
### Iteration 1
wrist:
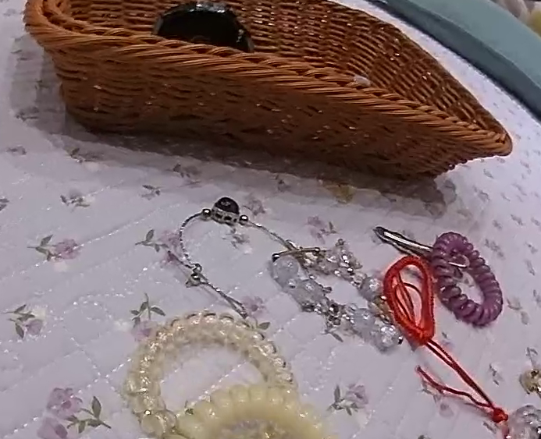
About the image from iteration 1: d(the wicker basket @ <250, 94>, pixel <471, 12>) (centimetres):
74
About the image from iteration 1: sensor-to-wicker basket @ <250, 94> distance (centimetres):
21

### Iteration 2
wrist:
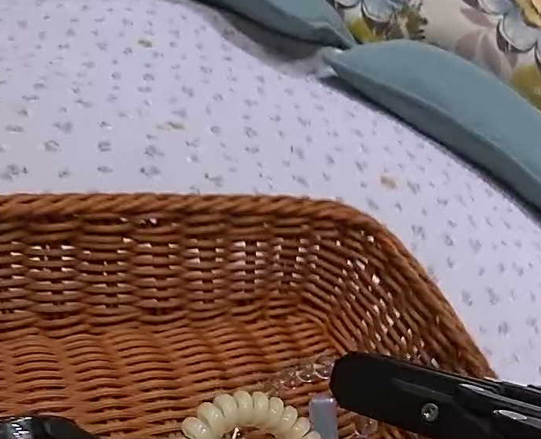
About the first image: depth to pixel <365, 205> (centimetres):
27
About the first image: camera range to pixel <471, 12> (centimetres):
76
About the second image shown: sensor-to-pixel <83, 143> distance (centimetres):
34
